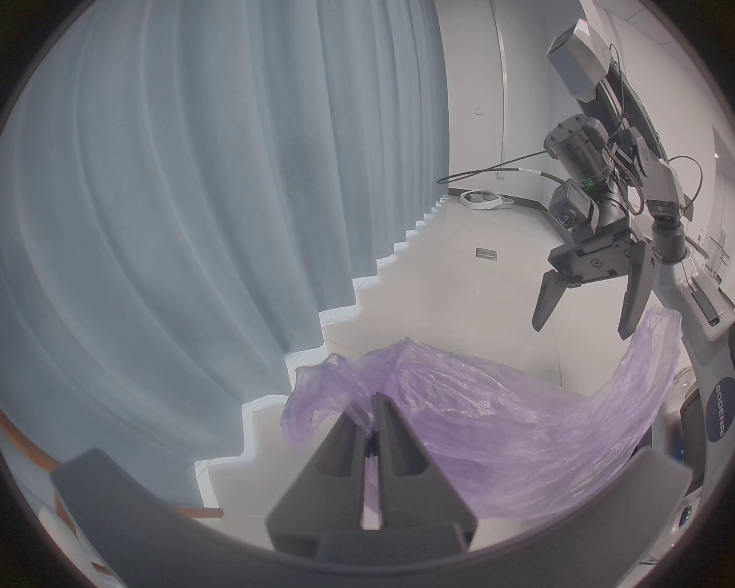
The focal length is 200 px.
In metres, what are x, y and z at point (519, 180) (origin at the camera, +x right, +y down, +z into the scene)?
(1.611, -1.204, 1.617)

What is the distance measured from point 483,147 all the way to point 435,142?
0.796m

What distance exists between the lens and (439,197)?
1627 mm

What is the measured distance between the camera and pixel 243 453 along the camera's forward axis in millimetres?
362

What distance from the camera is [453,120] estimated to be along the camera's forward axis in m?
1.504

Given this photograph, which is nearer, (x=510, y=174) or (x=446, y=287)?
(x=446, y=287)

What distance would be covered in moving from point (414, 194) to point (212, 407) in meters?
1.281

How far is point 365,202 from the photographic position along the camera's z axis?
0.656 metres

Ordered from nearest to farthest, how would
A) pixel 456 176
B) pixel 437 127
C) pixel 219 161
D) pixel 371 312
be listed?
pixel 219 161 → pixel 371 312 → pixel 437 127 → pixel 456 176

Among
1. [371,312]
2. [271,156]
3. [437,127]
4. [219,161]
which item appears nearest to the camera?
[219,161]

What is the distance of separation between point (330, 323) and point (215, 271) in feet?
1.491

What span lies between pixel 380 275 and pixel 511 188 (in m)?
1.996

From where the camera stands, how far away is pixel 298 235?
0.518m

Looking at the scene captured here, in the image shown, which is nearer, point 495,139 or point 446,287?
point 446,287

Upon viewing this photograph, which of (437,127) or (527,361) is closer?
(527,361)

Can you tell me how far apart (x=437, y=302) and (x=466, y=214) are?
1147mm

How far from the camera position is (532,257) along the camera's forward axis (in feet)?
2.956

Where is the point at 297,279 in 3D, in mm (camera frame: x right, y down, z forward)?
(-156, -33, 430)

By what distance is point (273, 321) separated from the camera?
461mm

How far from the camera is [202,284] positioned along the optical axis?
24.3 cm

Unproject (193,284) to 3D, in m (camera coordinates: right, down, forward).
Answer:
(-0.259, -0.014, 0.239)

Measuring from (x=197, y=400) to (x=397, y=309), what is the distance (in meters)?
0.631

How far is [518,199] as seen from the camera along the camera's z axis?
1.724m
